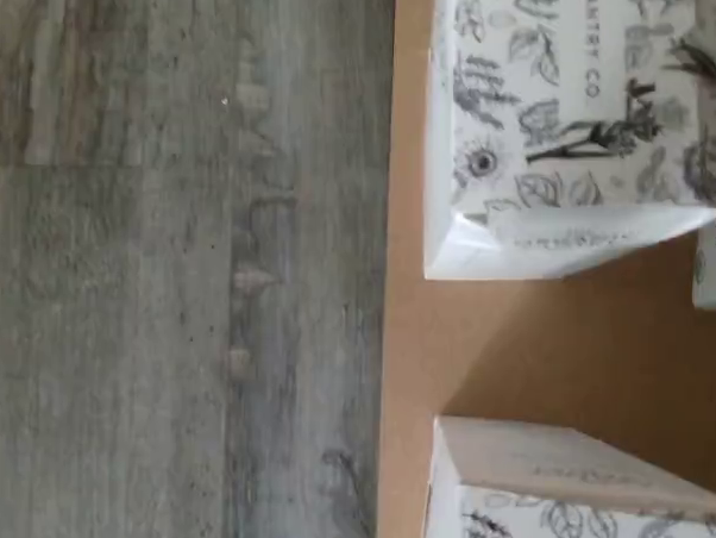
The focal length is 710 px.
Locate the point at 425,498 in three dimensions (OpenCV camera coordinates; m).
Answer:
(0.032, 0.108, 0.336)

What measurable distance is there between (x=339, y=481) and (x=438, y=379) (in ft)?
0.353

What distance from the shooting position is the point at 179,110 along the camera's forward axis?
0.434 metres

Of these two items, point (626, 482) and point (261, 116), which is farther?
point (261, 116)

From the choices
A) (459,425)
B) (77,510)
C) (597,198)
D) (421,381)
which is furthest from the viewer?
(77,510)

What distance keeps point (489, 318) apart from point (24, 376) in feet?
0.891

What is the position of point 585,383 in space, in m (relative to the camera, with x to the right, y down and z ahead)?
(0.108, 0.054, 0.338)

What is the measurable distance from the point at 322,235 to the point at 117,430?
0.164 m

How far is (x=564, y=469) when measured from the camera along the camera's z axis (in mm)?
192

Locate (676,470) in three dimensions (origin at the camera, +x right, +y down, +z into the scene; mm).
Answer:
(147, 93, 330)

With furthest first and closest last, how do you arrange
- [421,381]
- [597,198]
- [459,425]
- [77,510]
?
[77,510]
[421,381]
[459,425]
[597,198]

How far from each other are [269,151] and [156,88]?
7.8 centimetres

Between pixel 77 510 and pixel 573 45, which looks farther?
pixel 77 510

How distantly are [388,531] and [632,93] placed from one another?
0.799 feet

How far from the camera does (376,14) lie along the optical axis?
43.7 centimetres

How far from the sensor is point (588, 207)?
0.162 meters

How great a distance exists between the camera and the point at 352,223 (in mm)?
425

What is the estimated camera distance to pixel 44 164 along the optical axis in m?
0.433

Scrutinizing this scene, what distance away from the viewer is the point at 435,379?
0.343m

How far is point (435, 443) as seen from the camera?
0.316 metres

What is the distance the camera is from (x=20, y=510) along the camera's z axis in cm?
41.4

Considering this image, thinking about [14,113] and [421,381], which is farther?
[14,113]

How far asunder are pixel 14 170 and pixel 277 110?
0.161 m
